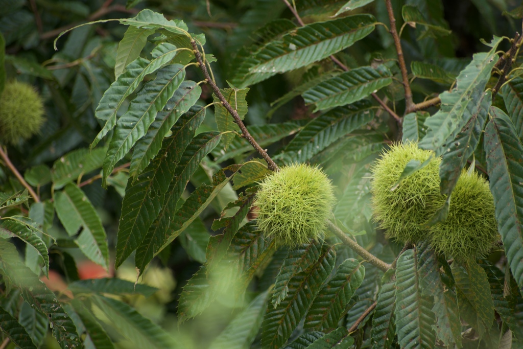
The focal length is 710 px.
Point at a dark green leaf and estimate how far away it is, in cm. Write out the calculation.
Location: (348, 87)
Edges: (305, 102), (389, 73)
Size in pixels = √((389 − 305)² + (102 − 73)²) = 89 px
Real size ≈ 8.1 cm
Depth = focal length × real size ÷ size in pixels = 710 × 8.1 ÷ 89 = 64.6 cm
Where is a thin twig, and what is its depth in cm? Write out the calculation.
Location: (232, 110)
Edges: (191, 41), (274, 170)
Size in pixels = √((274 − 191)² + (170 − 41)²) = 153 px
Real size ≈ 11.1 cm
Depth = focal length × real size ÷ size in pixels = 710 × 11.1 ÷ 153 = 51.5 cm
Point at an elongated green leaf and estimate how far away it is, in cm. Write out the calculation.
Location: (152, 185)
Edges: (115, 263), (196, 107)
Size in pixels = √((196 − 115)² + (263 − 107)²) = 176 px
Real size ≈ 13.0 cm
Depth = focal length × real size ÷ size in pixels = 710 × 13.0 ÷ 176 = 52.4 cm
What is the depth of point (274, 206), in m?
0.505
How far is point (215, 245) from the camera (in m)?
0.519
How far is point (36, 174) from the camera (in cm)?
78.1
